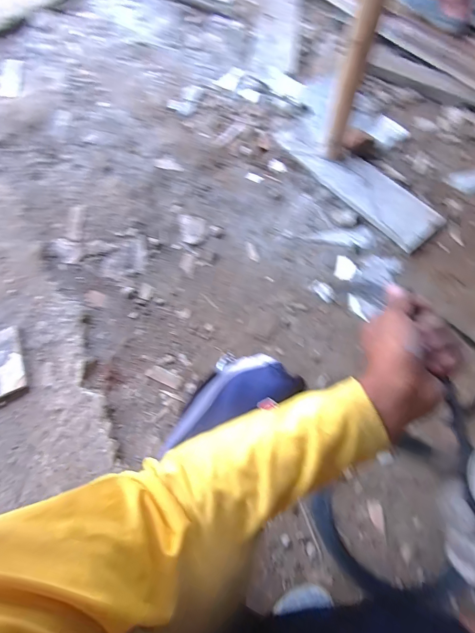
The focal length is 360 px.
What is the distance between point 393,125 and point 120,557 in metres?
1.386

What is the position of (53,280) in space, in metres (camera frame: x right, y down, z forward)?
(-0.517, -0.104, 0.974)

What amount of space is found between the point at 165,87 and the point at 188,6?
52.2cm

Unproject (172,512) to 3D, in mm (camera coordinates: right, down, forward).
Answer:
(-57, 168, 321)

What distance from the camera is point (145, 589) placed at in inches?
10.81

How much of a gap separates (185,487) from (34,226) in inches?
40.39

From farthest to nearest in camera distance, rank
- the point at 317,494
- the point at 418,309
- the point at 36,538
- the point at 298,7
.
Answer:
the point at 298,7, the point at 317,494, the point at 418,309, the point at 36,538

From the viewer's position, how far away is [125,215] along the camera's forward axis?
3.612ft

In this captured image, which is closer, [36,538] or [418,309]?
[36,538]

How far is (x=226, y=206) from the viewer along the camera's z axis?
3.592 feet

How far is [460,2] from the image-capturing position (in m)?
1.146

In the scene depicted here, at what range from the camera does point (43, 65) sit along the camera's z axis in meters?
1.368

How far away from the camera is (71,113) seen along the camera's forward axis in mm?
1259

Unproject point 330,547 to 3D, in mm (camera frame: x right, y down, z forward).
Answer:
(192, 477, 799)

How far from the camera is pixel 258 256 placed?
3.386 feet

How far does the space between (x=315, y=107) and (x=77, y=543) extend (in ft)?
4.460

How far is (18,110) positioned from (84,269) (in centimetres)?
77.2

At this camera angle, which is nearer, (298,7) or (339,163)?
(339,163)

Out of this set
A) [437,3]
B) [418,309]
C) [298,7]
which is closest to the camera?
[418,309]

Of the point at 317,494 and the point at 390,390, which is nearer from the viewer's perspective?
the point at 390,390

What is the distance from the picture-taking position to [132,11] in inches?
57.69

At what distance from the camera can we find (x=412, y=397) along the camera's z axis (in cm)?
31.0

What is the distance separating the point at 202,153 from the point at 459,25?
0.975 metres
